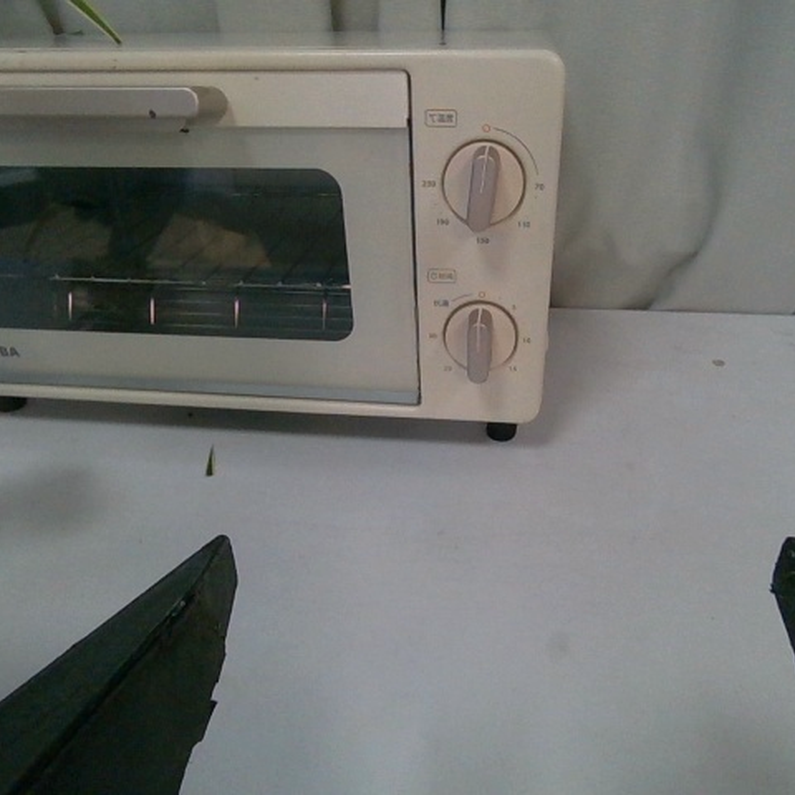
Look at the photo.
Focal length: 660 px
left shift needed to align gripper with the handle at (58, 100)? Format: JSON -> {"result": true}
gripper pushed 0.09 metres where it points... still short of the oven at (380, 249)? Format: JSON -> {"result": true}
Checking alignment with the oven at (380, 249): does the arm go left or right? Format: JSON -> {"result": "left"}
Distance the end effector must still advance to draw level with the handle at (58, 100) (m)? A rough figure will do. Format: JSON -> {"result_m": 0.22}
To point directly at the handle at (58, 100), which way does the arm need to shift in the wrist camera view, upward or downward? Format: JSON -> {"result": "up"}
